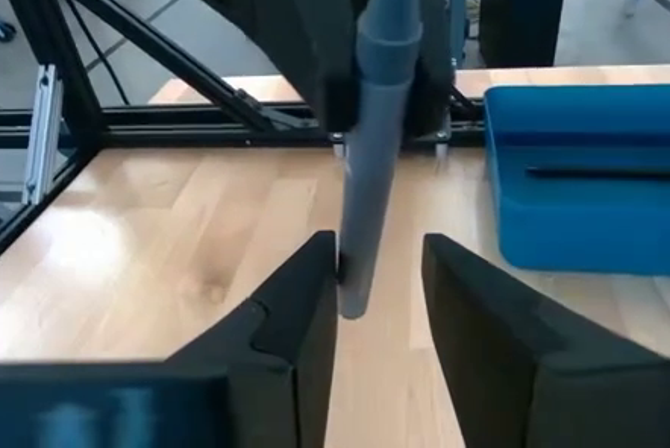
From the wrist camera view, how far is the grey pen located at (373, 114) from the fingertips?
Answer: 4.6 cm
